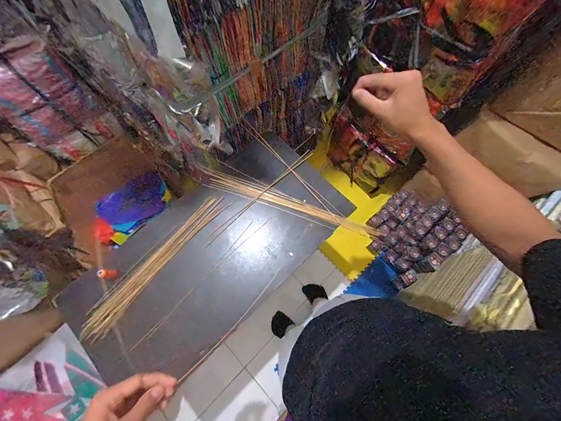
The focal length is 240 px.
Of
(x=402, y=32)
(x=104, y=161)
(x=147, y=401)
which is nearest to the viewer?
(x=147, y=401)

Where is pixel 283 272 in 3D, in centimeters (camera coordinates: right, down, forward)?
(0.7, 17.6, 69.2)

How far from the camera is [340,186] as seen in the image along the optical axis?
5.315 ft

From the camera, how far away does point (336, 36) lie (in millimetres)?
1015

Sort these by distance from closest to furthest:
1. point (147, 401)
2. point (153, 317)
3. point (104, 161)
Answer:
point (147, 401), point (153, 317), point (104, 161)

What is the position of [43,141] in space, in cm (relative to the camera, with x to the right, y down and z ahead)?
(-116.4, -33.8, 120.3)

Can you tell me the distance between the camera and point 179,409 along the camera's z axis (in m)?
1.176

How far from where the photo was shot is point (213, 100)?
742 millimetres

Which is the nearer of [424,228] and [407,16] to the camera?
[407,16]

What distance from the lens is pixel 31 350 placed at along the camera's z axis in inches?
32.91

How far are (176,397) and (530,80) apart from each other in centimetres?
195.1

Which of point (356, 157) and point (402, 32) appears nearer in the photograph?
point (402, 32)

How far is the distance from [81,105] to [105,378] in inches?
48.99

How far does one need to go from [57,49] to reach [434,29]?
4.810ft

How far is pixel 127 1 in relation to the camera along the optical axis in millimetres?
421

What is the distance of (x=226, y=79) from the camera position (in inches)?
28.49

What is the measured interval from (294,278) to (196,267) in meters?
0.799

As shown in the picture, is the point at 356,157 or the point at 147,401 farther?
the point at 356,157

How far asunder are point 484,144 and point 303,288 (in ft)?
3.498

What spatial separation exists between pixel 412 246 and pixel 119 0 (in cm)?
140.6

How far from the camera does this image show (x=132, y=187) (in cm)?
128.5

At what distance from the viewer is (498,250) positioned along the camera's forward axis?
14.86 inches

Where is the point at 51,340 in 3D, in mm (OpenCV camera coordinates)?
(-790, 449, 846)
